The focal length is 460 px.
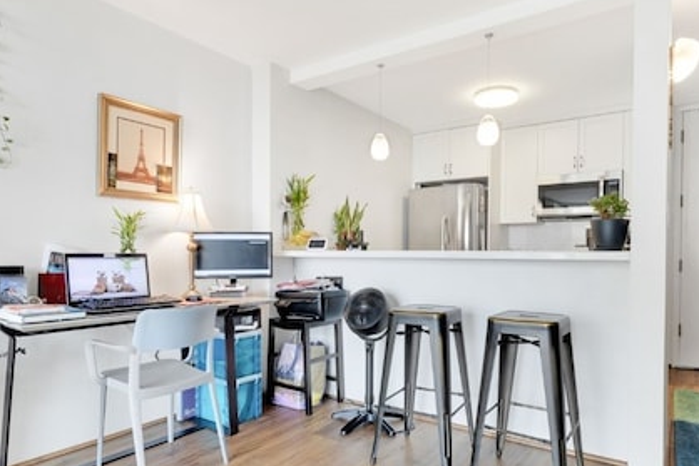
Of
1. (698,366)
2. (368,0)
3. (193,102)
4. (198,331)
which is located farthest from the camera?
(698,366)

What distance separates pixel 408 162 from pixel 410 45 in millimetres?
2359

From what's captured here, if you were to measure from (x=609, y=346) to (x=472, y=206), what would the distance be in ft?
8.55

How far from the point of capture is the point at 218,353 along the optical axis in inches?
112

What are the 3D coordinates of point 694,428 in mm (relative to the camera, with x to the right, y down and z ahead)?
(2094, 1187, 2610)

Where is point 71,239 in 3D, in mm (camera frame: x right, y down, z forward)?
(-1496, 44, 2565)

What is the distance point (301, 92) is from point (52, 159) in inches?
76.1

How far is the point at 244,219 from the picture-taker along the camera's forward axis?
11.7 ft

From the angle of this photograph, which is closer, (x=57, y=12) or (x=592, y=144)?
(x=57, y=12)

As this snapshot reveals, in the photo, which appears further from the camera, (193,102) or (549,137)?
(549,137)

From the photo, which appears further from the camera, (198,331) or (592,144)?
(592,144)

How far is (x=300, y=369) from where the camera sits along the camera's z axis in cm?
316

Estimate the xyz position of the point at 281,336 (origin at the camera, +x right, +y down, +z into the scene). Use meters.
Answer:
(-0.51, 0.80, 3.49)

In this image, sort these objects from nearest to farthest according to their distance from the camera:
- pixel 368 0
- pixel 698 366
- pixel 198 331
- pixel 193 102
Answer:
pixel 198 331 < pixel 368 0 < pixel 193 102 < pixel 698 366

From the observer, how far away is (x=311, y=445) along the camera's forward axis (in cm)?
250

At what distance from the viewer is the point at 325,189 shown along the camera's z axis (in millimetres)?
4076

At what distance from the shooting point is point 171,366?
2.39m

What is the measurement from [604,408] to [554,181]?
2.80m

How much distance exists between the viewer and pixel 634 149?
1.99 metres

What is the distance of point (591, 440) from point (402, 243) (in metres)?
3.20

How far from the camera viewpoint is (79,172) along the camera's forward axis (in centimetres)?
262

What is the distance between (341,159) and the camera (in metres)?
4.29

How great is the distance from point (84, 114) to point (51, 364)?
1357 millimetres
